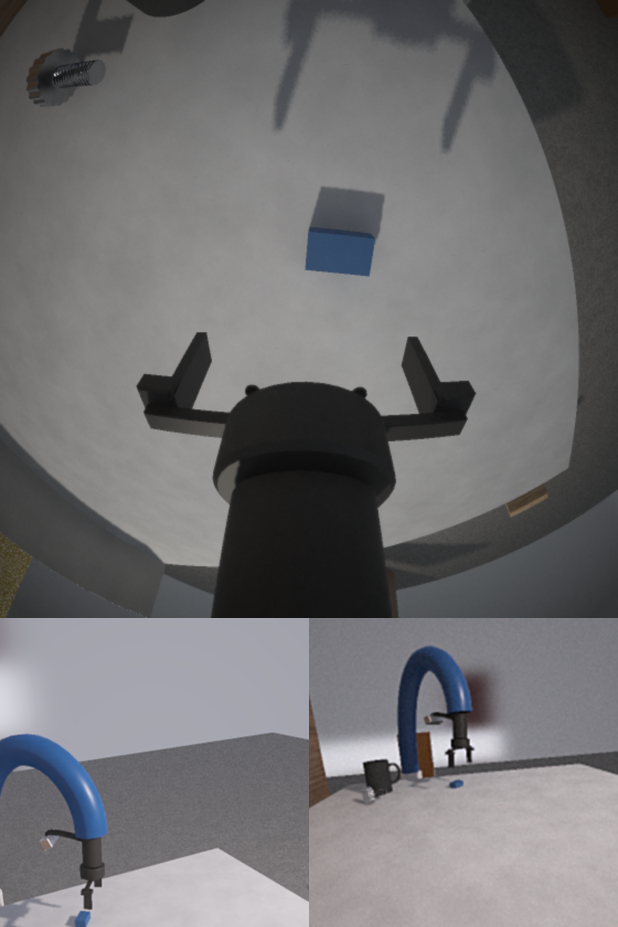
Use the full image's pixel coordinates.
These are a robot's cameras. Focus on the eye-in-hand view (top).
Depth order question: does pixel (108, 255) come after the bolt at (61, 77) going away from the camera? yes
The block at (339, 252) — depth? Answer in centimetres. Roughly 18.7 cm.
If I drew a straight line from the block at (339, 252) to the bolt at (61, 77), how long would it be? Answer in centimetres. About 24.5 cm, straight-line.
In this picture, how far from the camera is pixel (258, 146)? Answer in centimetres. About 17.6 cm from the camera.
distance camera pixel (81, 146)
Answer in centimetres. Roughly 17.1 cm from the viewpoint.
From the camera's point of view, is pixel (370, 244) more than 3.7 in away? yes
